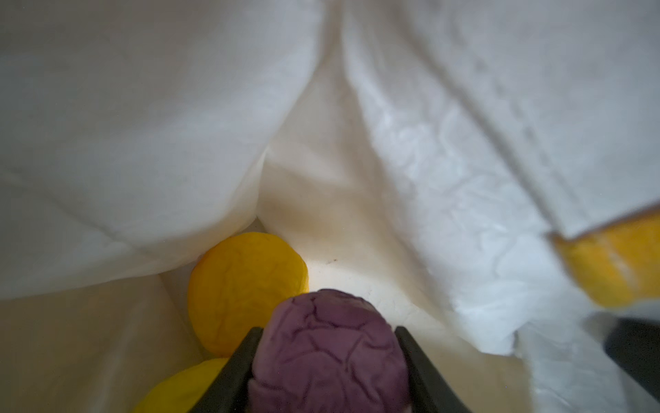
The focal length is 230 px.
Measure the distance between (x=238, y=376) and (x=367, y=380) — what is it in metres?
0.037

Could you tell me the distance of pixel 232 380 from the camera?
0.213ft

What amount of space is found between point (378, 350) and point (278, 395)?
2.8 centimetres

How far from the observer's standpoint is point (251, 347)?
3.03 inches

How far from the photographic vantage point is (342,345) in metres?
0.062

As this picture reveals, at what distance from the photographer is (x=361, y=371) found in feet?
0.198

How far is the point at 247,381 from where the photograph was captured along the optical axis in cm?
6.9

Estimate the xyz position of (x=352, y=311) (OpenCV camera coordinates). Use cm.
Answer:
(0.8, 3.0, 7.1)

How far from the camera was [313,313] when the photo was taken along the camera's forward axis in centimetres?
7.0

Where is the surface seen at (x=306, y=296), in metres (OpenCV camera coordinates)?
(-0.007, 0.027, 0.076)

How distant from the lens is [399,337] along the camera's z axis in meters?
0.082

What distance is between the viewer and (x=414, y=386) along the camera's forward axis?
0.069 m

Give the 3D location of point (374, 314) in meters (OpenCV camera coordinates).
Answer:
(0.015, 0.032, 0.073)

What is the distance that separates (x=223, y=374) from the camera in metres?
0.066
